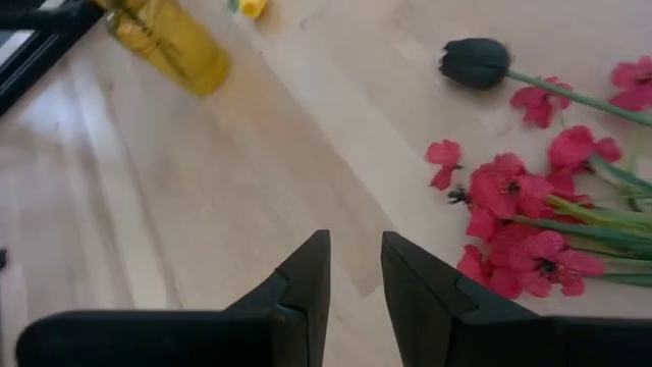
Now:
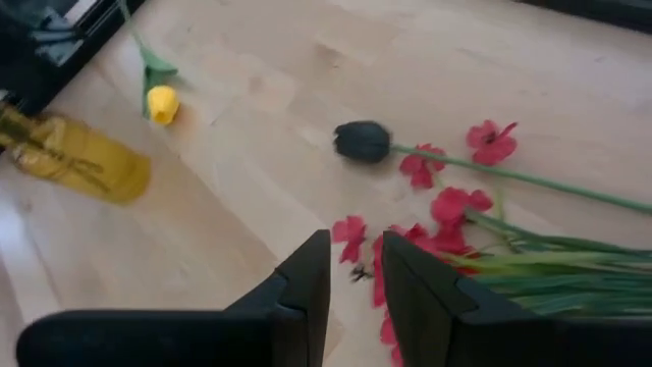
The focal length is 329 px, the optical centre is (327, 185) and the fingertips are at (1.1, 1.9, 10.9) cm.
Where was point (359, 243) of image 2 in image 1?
[453, 170]
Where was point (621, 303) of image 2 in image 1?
out of view
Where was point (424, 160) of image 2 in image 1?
[547, 95]
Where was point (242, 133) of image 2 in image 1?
[334, 37]
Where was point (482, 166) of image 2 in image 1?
[622, 111]
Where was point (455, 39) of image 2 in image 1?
out of view
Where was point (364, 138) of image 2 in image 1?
[478, 57]
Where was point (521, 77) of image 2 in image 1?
out of view
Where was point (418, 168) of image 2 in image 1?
[536, 103]
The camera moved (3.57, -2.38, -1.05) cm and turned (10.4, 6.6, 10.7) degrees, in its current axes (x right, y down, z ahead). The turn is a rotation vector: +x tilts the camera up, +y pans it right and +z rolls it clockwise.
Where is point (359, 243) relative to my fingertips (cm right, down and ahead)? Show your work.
In image 1: (453, 170)
Lens distortion: small
With the camera's turn undone = (453, 170) rotated by (-10.4, -6.6, -10.7) degrees = (412, 210)
Parallax in x = 412 − 359 = 53 px
Pixels from centre = 412 − 327 = 85 px
Depth = (focal length × move right − pixels from centre × move ahead) ÷ parallax = (329 × 3.57 − 85 × (-1.05)) ÷ 53 = (1174.53 − (-89.25)) ÷ 53 = 1263.78 ÷ 53 = 23.8 cm
Right of the camera = (x − centre x) × depth ÷ focal length = (359 − 327) × 23.8 ÷ 329 = 2.3 cm
Down from the camera = (y − centre y) × depth ÷ focal length = (243 − 185) × 23.8 ÷ 329 = 4.2 cm
From the fingertips = (right, down, depth) − fingertips = (2.3, 4.2, 23.8) − (1.1, 1.9, 10.9) = (1.2, 2.3, 12.9) cm
Between the fingers? no
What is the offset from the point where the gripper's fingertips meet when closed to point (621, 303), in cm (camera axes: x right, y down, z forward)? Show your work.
In image 1: out of view, so can't triangulate
Depth ≈ 17.8 cm
Right of the camera ≈ 16.1 cm
Down from the camera ≈ 6.5 cm
From the fingertips = (right, down, depth) − fingertips = (16.1, 6.5, 17.8) − (1.1, 1.9, 10.9) = (15.0, 4.6, 6.9) cm
Between the fingers? no
